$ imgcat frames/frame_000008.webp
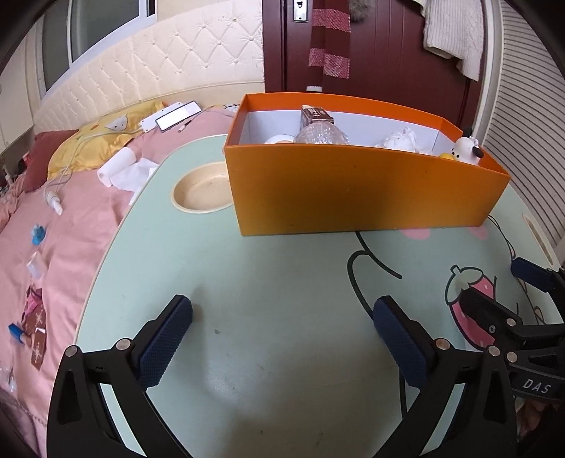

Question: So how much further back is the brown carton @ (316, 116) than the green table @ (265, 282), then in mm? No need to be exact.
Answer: roughly 31 millimetres

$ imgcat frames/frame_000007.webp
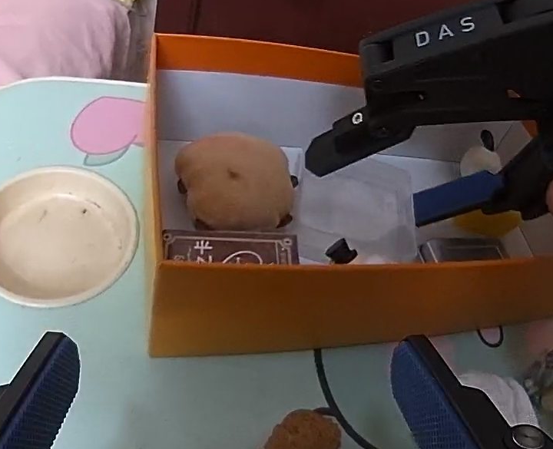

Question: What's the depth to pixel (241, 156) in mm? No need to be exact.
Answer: roughly 212 millimetres

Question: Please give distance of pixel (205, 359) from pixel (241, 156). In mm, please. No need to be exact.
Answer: roughly 90 millimetres

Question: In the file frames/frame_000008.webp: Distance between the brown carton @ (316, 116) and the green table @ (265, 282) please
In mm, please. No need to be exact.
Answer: roughly 134 millimetres

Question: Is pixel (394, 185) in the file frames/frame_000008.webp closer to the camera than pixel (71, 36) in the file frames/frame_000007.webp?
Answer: yes

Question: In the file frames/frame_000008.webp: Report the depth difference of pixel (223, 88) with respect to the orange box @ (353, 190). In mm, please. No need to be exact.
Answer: roughly 493 millimetres

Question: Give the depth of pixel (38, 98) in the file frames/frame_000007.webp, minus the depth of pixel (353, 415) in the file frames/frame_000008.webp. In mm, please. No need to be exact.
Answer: 176 millimetres

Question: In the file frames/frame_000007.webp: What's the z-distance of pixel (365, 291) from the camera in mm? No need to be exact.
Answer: roughly 159 millimetres

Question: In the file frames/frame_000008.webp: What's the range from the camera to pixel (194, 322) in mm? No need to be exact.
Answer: roughly 107 millimetres

